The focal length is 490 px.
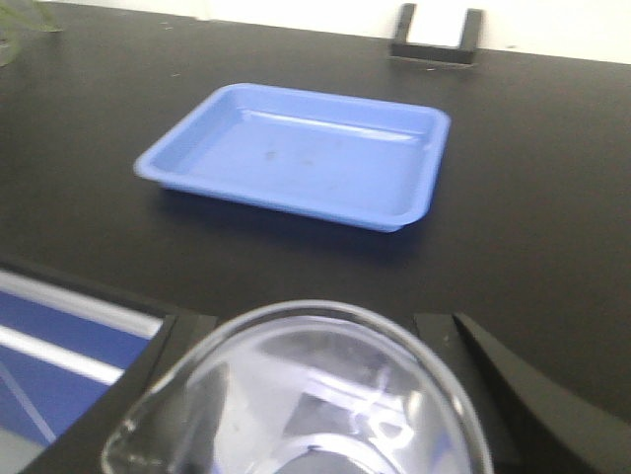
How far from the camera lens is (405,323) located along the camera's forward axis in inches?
16.05

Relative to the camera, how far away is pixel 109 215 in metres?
0.533

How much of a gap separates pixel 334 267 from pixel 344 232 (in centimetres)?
5.2

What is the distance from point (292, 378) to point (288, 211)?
0.419 m

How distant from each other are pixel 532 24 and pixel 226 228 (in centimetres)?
69.2

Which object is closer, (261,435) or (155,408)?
(155,408)

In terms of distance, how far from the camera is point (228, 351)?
9.9 centimetres

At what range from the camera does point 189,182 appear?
0.526m

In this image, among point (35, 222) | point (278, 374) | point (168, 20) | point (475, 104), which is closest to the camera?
point (278, 374)

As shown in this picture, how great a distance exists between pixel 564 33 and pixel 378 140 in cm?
46.1

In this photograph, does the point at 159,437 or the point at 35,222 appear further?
the point at 35,222

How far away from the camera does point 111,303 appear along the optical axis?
1.519 ft

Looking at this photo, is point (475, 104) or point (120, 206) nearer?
point (120, 206)

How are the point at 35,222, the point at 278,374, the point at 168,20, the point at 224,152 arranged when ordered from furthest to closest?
the point at 168,20 > the point at 224,152 > the point at 35,222 > the point at 278,374

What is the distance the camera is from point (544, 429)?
0.074 metres

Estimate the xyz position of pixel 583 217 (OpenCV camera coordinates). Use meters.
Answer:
(0.281, -0.004, 0.516)

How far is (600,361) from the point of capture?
1.242ft

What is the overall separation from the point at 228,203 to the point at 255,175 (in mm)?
66

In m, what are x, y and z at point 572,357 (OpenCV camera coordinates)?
(0.200, 0.106, 0.382)

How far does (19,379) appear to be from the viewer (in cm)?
75.0

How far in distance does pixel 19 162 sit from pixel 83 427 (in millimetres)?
649

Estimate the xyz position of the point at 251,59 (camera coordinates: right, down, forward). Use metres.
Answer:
(-0.116, -0.294, 0.885)

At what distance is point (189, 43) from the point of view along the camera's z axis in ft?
3.130
